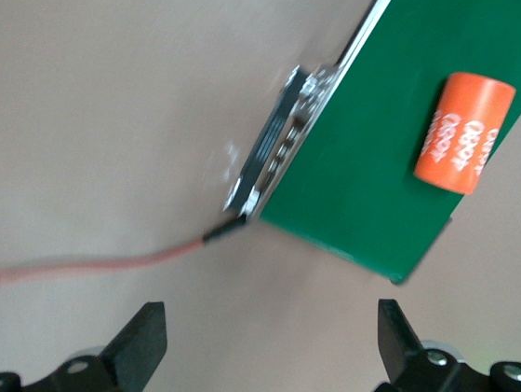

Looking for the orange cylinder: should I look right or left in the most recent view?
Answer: Right
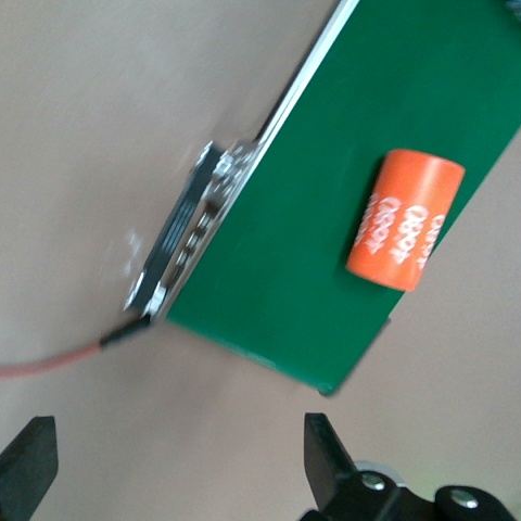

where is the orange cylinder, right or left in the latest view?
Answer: Right
